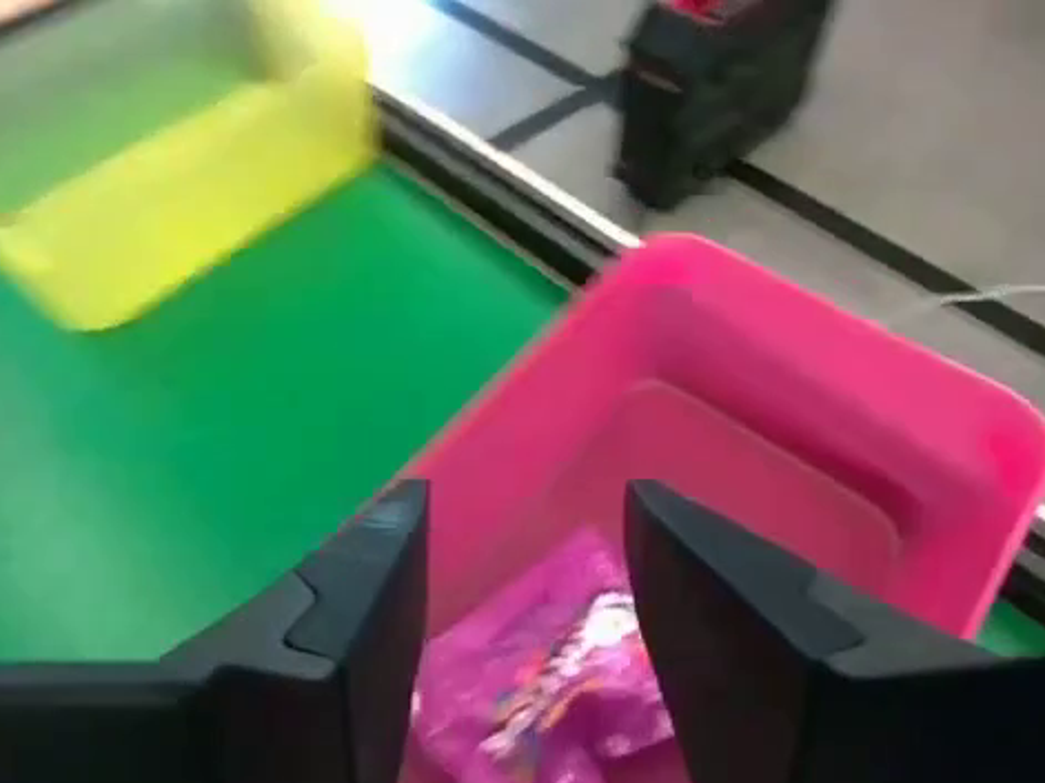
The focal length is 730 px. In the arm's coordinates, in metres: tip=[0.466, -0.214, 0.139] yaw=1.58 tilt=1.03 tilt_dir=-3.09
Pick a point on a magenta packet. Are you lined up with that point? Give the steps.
Magenta packet: pixel (542, 664)
Going straight down, the gripper lands at: (547, 717)
Offset right in the image: about -0.001 m
Offset up in the image: about 0.015 m
Image right, in the arm's axes = (cos(yaw), sin(yaw)) = (cos(1.58), sin(1.58)) = (-0.009, 1.000)
Image up, in the arm's axes = (-sin(yaw), cos(yaw)) = (-1.000, -0.009)
Move = offset right * image right + offset up * image up = -0.001 * (-0.009, 1.000) + 0.015 * (-1.000, -0.009) = (-0.015, -0.001) m
Target = tip + move = (0.466, -0.214) + (-0.015, -0.001) = (0.451, -0.215) m
Length of the move = sqrt((-0.015)^2 + (-0.001)^2) = 0.015 m
Lined up (within 0.02 m)? 0.015 < 0.02, so yes
